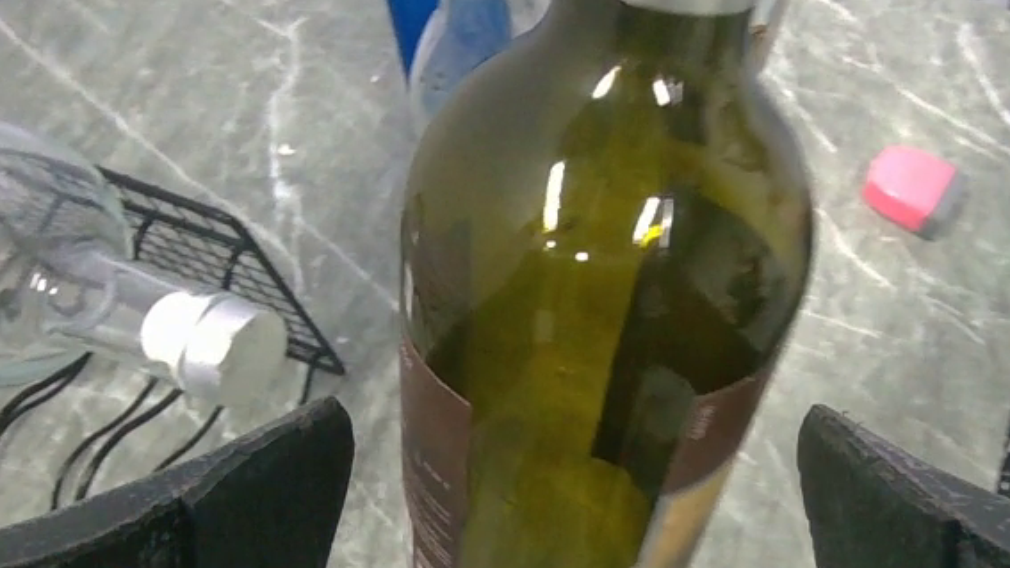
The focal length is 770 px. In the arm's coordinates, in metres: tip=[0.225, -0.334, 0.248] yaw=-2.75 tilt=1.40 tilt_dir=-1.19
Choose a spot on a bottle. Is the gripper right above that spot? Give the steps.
Bottle: at (608, 227)
Going straight down, the gripper lands at: (572, 419)
Gap right in the image ≈ 0.005 m
Gap up in the image ≈ 0.008 m
Image right, in the arm's axes = (cos(yaw), sin(yaw)) = (cos(-2.75), sin(-2.75)) = (-0.924, -0.382)
Image up, in the arm's axes = (-sin(yaw), cos(yaw)) = (0.382, -0.924)
Move = gap right × image right + gap up × image up = 0.005 × (-0.924, -0.382) + 0.008 × (0.382, -0.924) = (-0.002, -0.009) m
Goal = tip + move = (0.225, -0.334) + (-0.002, -0.009) = (0.223, -0.343) m
Length of the move = √((-0.002)² + (-0.009)²) = 0.009 m
Lined up (within 0.02 m)? 0.009 < 0.02, so yes
